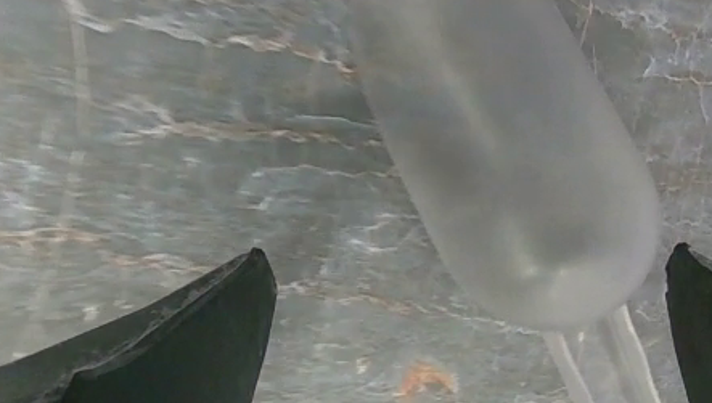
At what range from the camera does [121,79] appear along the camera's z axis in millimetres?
162

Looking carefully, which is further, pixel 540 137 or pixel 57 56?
pixel 540 137

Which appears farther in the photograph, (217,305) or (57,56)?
(57,56)

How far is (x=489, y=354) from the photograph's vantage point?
21.5 centimetres

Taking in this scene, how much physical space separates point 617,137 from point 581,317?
49 millimetres

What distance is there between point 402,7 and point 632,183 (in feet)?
0.242

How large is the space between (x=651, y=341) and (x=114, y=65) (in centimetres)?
18.7

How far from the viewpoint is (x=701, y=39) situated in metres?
0.193

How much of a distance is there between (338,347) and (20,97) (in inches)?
3.93

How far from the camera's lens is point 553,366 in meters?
0.223

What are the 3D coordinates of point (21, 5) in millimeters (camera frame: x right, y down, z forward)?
(-67, -40, 153)

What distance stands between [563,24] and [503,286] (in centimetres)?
7.2

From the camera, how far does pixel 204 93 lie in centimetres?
16.7

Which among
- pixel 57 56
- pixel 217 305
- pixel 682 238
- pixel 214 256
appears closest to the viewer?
pixel 217 305

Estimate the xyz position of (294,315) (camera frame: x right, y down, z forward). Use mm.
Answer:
(-15, 31, 193)

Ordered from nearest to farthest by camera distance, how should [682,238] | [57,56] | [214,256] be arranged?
1. [57,56]
2. [214,256]
3. [682,238]

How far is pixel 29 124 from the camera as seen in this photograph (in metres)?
0.162

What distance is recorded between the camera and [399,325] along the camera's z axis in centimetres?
20.3

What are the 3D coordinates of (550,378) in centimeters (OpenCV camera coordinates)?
(6.5, 5.9, 22.5)

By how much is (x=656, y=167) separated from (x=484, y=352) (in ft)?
0.260

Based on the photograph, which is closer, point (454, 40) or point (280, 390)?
point (454, 40)

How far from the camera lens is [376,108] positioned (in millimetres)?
178

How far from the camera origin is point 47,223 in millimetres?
170
